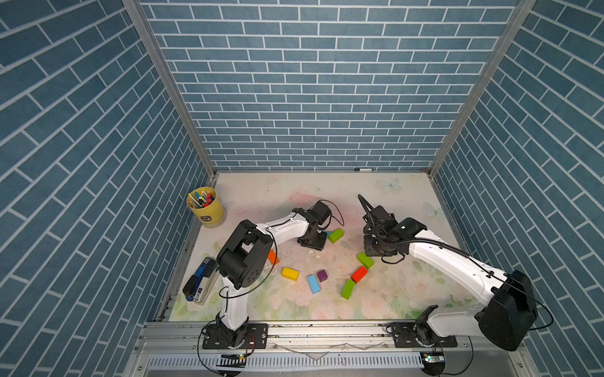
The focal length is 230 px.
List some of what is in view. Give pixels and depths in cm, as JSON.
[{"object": "yellow block", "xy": [292, 274], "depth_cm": 87.1}, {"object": "yellow pen cup", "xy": [203, 201], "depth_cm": 97.7}, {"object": "red block", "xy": [357, 277], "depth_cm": 85.7}, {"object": "blue black stapler", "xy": [197, 288], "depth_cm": 81.3}, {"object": "purple cube block", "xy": [322, 276], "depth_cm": 86.3}]
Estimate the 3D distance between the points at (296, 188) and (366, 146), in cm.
40.6
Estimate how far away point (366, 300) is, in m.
0.834
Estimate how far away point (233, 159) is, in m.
1.214
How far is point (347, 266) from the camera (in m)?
0.911
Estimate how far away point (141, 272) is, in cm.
76.0
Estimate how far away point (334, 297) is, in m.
0.835
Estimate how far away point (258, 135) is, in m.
1.099
